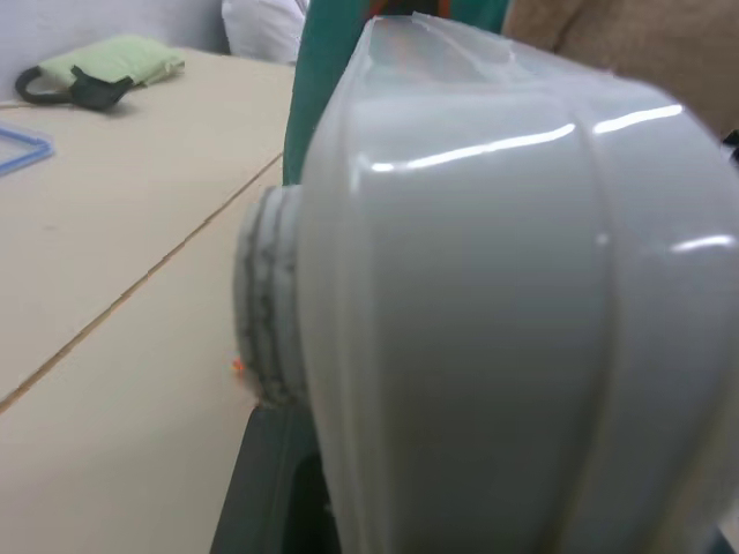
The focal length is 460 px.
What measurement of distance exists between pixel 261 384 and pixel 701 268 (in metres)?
0.053

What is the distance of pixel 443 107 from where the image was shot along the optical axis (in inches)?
2.33

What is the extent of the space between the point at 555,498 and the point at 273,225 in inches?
1.93

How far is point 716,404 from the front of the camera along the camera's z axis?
0.052 metres

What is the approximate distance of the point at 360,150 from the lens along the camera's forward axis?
0.179 ft

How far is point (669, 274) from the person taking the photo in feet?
0.164

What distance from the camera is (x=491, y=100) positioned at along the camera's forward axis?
0.061 m

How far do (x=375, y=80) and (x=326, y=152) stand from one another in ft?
0.066

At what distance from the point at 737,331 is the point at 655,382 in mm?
33

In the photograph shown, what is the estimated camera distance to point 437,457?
0.052m

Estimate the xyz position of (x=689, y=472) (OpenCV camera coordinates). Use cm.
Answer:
(3.9, 2.4, 5.5)

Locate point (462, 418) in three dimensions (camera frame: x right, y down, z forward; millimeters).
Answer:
(10, 16, 51)

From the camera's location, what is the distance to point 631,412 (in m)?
0.052

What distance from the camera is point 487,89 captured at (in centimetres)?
6.4

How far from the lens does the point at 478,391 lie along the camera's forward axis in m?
0.050

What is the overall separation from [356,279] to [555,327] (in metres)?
0.023

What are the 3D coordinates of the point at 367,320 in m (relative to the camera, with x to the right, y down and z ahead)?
(0.000, 0.004, 0.049)
